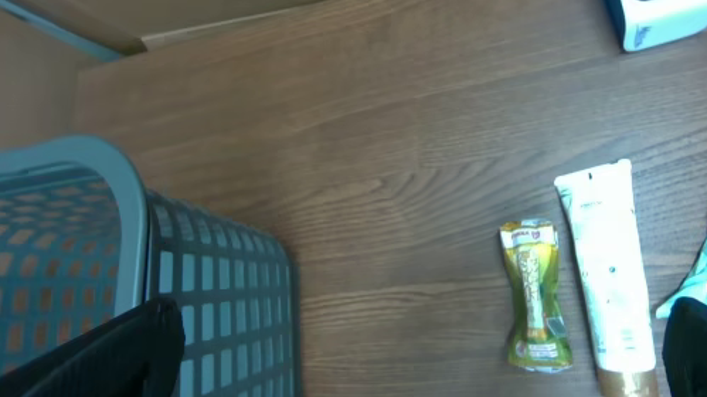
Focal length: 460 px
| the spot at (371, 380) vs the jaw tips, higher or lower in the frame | lower |
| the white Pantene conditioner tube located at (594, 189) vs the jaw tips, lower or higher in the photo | higher |
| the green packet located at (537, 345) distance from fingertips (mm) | 342 |
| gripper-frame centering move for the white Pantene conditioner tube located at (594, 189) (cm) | right 17, then down 15 |
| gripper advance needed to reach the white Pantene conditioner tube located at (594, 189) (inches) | 12 |
